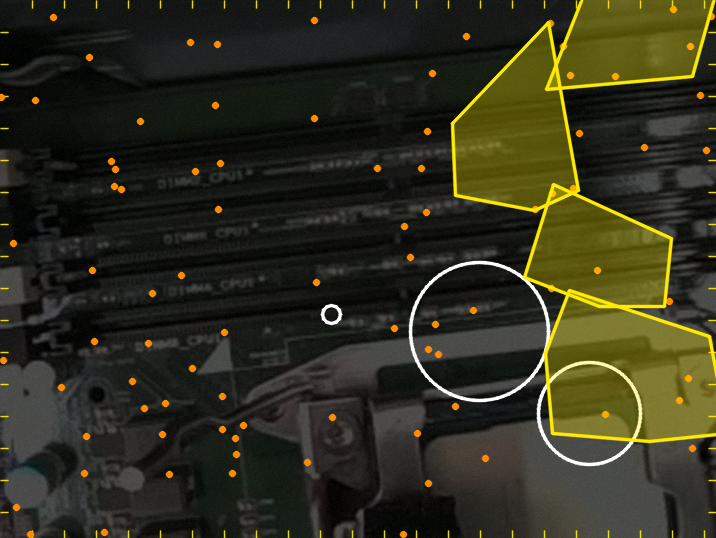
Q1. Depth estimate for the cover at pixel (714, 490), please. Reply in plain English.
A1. Along the camera's viewing axis, the cover at pixel (714, 490) is 6.9 inches out.

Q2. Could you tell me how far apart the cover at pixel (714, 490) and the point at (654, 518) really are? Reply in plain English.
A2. The distance separating the cover at pixel (714, 490) and the point at (654, 518) is roughly 0.5 inches.

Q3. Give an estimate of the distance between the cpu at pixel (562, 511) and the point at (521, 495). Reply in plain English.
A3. As the crow flies, the cpu at pixel (562, 511) to the point at (521, 495) is 0.3 inches.

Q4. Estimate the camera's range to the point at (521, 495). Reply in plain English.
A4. Along the camera's viewing axis, the point at (521, 495) is 6.7 inches out.

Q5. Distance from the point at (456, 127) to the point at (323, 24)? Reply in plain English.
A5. The distance separating the point at (323, 24) and the point at (456, 127) is roughly 1.4 inches.

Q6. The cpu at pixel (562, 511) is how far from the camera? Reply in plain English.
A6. Measured from the camera, the cpu at pixel (562, 511) is 6.7 inches away.

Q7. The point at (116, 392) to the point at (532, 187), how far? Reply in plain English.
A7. The estimated distance from the point at (532, 187) to the point at (116, 392) is 3.5 inches.

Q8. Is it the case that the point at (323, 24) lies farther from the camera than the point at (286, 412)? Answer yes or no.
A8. no

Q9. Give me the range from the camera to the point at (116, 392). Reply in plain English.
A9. The estimated depth of the point at (116, 392) from the camera is 6.9 inches.

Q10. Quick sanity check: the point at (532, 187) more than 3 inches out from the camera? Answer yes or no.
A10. yes

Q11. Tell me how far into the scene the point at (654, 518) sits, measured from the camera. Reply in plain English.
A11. Looking through the camera, the point at (654, 518) is about 6.8 inches away.

